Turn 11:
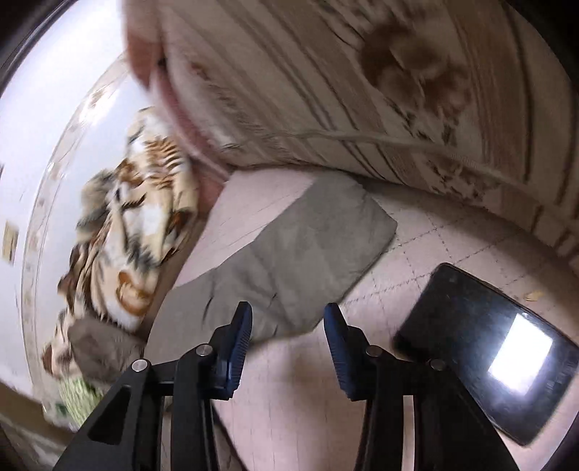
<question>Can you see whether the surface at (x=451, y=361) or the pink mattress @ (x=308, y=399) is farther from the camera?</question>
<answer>The pink mattress @ (x=308, y=399)</answer>
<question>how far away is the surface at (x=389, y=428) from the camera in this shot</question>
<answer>4.1 cm</answer>
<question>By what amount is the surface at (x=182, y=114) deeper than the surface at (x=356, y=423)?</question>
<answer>28.1 cm</answer>
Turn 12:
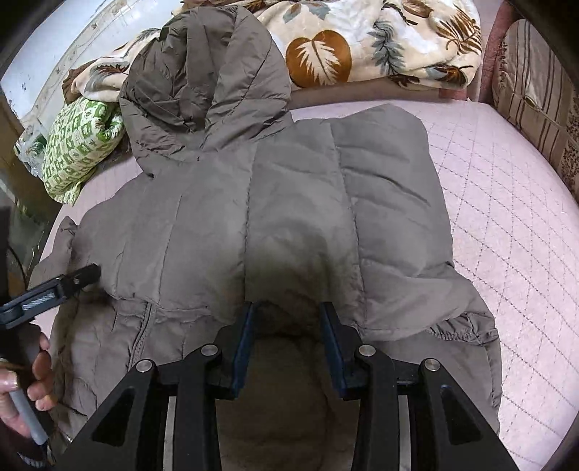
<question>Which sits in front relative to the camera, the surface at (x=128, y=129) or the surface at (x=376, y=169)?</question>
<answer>The surface at (x=376, y=169)</answer>
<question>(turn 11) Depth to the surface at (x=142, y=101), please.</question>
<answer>53.6 cm</answer>
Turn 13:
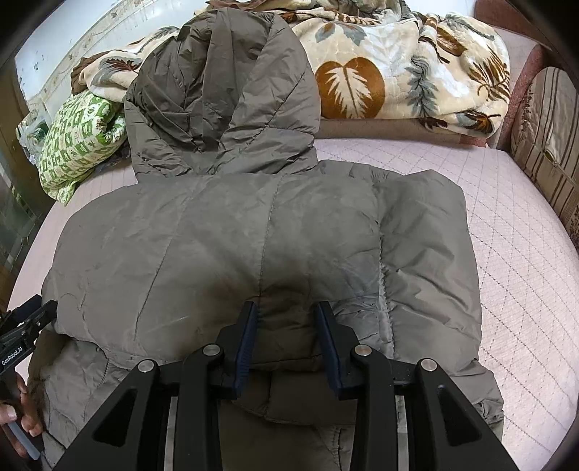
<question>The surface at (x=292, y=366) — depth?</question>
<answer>10.6 cm</answer>
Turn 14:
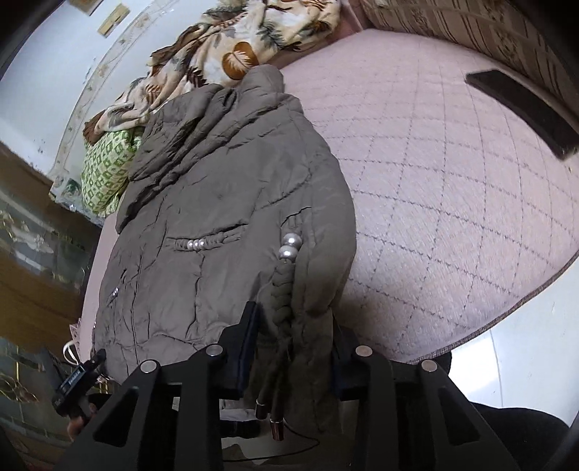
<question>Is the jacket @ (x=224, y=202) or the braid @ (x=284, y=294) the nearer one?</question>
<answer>The braid</answer>
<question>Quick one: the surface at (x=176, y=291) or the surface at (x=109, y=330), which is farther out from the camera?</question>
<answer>The surface at (x=109, y=330)</answer>
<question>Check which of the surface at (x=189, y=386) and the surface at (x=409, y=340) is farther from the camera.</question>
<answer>The surface at (x=409, y=340)</answer>
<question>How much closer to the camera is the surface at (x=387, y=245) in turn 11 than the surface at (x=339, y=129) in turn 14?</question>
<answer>3.2 cm</answer>
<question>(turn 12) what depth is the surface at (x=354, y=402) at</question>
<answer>9.4 cm</answer>
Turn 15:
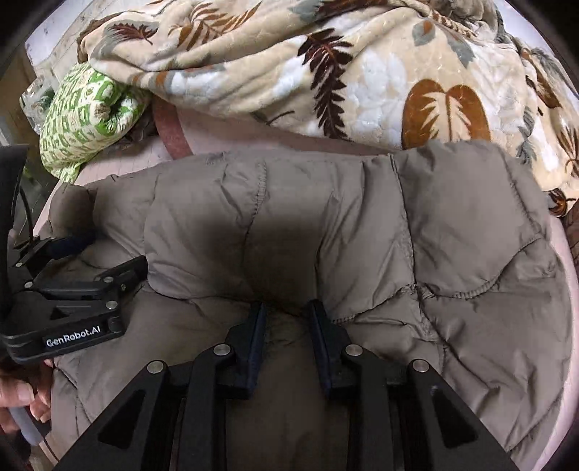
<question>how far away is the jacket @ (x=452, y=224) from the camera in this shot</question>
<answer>9.2 cm</answer>
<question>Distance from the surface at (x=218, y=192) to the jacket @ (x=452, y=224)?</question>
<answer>12.7 cm</answer>
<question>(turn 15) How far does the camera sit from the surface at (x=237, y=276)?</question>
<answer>12.1 cm</answer>
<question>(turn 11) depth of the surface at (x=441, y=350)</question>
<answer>11.1 cm</answer>
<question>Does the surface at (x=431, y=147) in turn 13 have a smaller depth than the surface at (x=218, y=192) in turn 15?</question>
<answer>Nope</answer>
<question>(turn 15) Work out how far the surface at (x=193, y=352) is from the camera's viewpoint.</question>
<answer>10.5 cm</answer>
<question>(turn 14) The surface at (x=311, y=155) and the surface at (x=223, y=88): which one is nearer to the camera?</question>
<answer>The surface at (x=311, y=155)</answer>
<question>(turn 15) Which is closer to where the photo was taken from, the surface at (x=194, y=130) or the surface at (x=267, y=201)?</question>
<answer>The surface at (x=267, y=201)</answer>
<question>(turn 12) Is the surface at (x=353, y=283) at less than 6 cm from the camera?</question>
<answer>Nope</answer>
